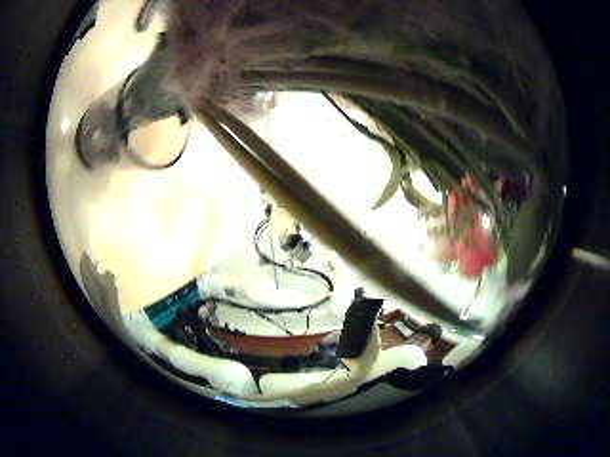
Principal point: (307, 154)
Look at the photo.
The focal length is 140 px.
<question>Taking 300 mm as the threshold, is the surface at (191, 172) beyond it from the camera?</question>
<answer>yes</answer>
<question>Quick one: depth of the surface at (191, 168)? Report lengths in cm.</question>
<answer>about 45.4 cm</answer>
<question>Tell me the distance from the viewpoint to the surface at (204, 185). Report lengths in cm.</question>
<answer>about 53.7 cm</answer>
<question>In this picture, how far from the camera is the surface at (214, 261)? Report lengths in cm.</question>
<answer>about 47.9 cm</answer>
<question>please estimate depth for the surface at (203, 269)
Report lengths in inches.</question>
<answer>about 15.1 in</answer>
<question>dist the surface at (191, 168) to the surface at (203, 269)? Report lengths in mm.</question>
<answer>about 410 mm</answer>
